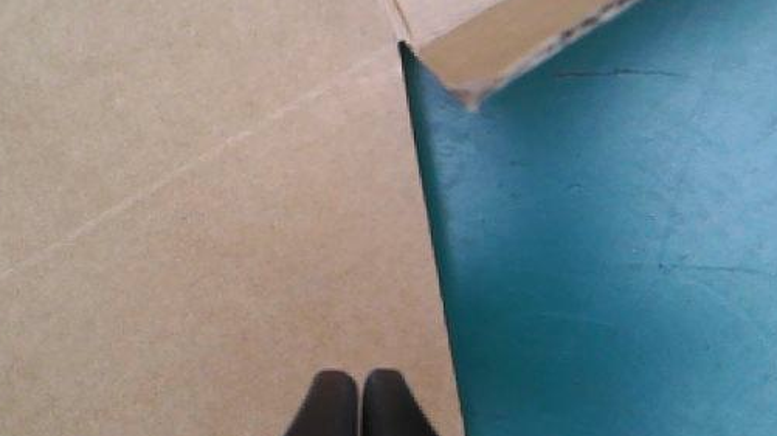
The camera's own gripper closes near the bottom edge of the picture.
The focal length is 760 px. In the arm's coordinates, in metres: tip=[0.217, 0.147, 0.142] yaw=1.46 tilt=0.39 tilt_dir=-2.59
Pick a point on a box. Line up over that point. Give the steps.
Box: at (132, 168)
Spot straight below the gripper: (415, 347)
Error right in the picture ≈ -0.073 m
Error up in the picture ≈ 0.041 m
Picture right, in the arm's axes = (cos(yaw), sin(yaw)) = (cos(1.46), sin(1.46)) = (0.111, 0.994)
Picture up, in the arm's axes = (-sin(yaw), cos(yaw)) = (-0.994, 0.111)
Move = error right × picture right + error up × picture up = -0.073 × (0.111, 0.994) + 0.041 × (-0.994, 0.111) = (-0.049, -0.068) m
Goal = tip + move = (0.217, 0.147) + (-0.049, -0.068) = (0.168, 0.079) m
Length of the move = √((-0.049)² + (-0.068)²) = 0.084 m
Lined up already (within 0.02 m)? 0.084 ≥ 0.02, so no
